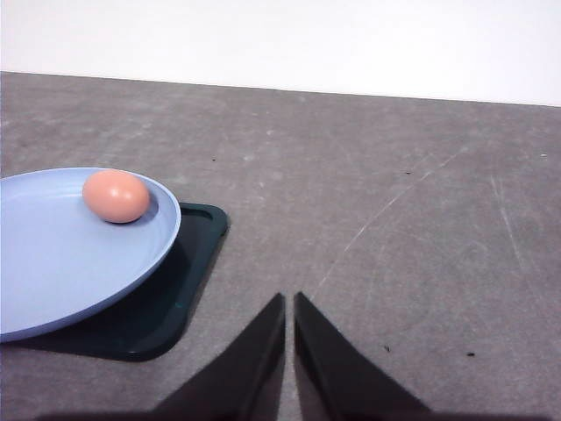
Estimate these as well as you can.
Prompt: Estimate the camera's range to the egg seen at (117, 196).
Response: about 31.8 cm

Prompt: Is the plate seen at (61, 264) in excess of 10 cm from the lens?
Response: yes

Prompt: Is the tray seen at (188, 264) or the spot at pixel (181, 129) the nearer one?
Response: the tray seen at (188, 264)

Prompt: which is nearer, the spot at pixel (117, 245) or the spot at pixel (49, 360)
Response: the spot at pixel (49, 360)

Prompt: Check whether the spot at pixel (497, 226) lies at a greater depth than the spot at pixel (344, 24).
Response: no

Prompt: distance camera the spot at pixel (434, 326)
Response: about 27.1 cm

